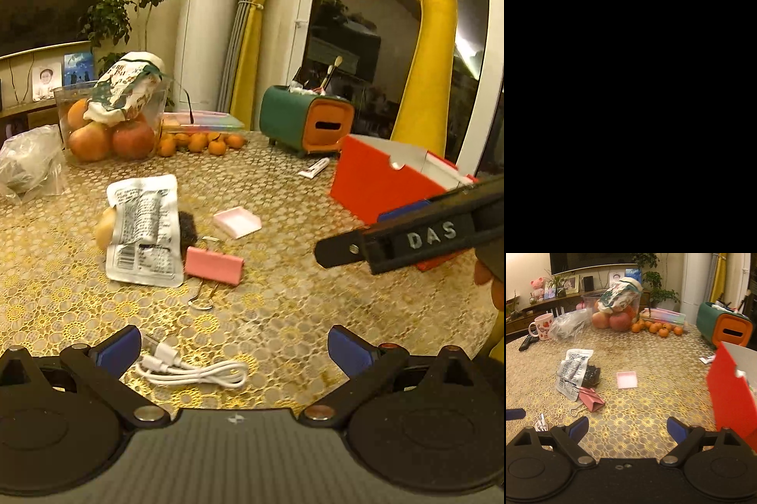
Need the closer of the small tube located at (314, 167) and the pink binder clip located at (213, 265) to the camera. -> the pink binder clip
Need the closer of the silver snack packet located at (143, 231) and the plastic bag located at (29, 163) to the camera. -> the silver snack packet
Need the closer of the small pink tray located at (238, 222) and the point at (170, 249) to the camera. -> the point at (170, 249)
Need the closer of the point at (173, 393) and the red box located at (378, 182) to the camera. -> the point at (173, 393)
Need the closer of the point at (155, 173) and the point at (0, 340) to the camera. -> the point at (0, 340)
